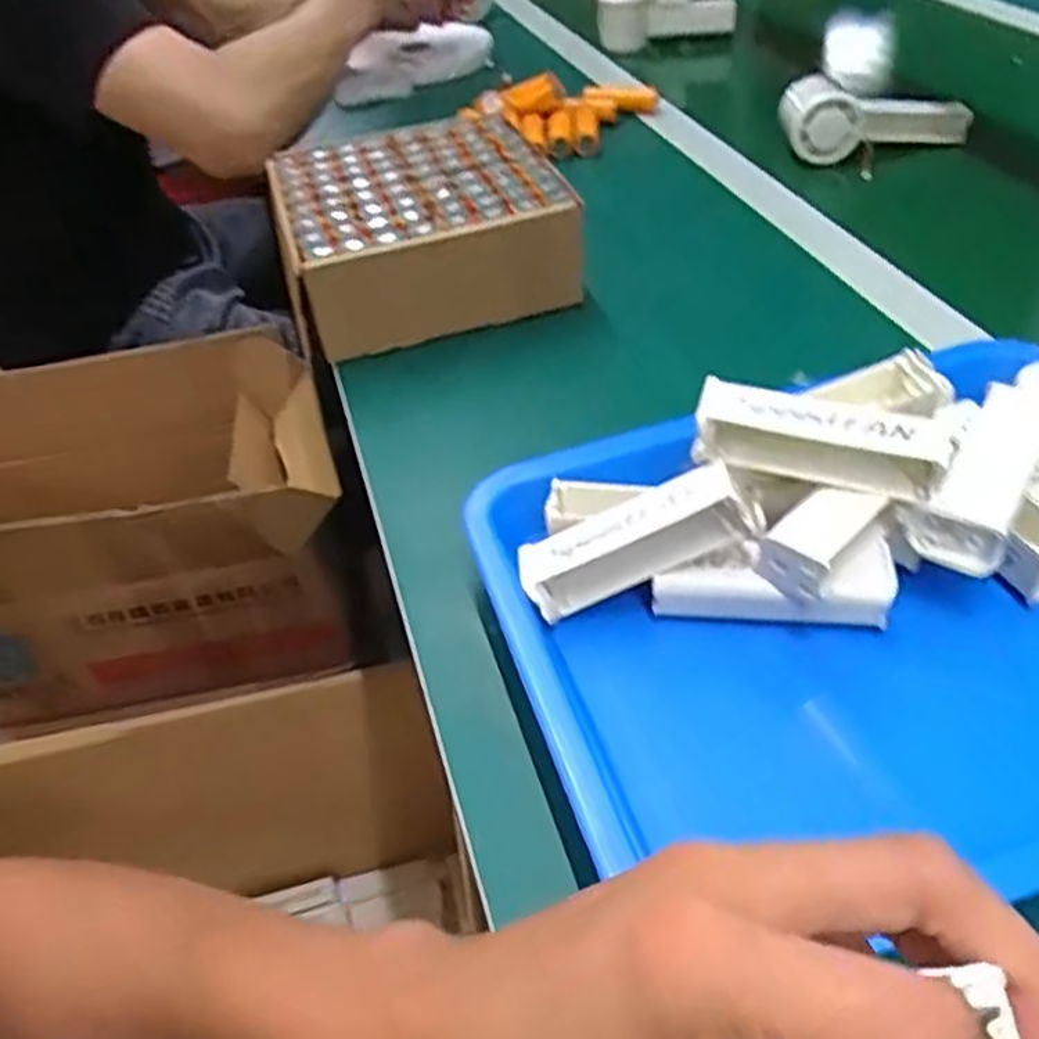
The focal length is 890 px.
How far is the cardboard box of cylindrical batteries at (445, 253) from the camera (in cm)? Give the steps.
Opposite edges: (292, 263), (579, 195)
Actual size ≈ 21.1 cm
Size in the image = √((579 − 292)² + (263 − 195)²) = 295 px
Depth = focal length × actual size ÷ size in the image = 890 × 21.1 ÷ 295 = 63.7 cm
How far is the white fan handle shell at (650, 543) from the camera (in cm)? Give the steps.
Opposite edges: (523, 590), (738, 494)
Actual size ≈ 10.4 cm
Size in the image = √((738 − 523)² + (590 − 494)²) = 235 px
Depth = focal length × actual size ÷ size in the image = 890 × 10.4 ÷ 235 = 39.4 cm
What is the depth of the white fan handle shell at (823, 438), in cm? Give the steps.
Opposite edges: (694, 416), (947, 465)
Actual size ≈ 11.0 cm
Size in the image = √((947 − 694)² + (465 − 416)²) = 258 px
Depth = focal length × actual size ÷ size in the image = 890 × 11.0 ÷ 258 = 37.9 cm
